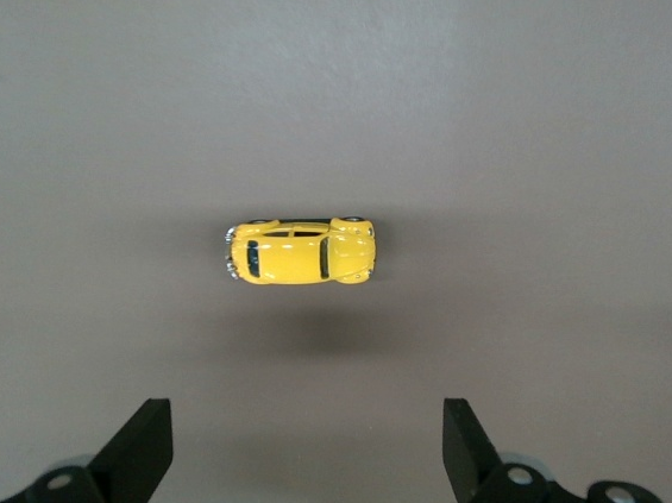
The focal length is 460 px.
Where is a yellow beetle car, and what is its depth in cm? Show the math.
Location: (269, 251)
Endpoints: (227, 250), (375, 250)
Span in the image = 375 - 227 = 148 px
Real span ≈ 10.6 cm
Depth = focal length * real span / span in the image = 460 * 10.6 / 148 = 32.9 cm
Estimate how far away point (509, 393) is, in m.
0.381
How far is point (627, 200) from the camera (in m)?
0.346
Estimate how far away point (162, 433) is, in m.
0.144
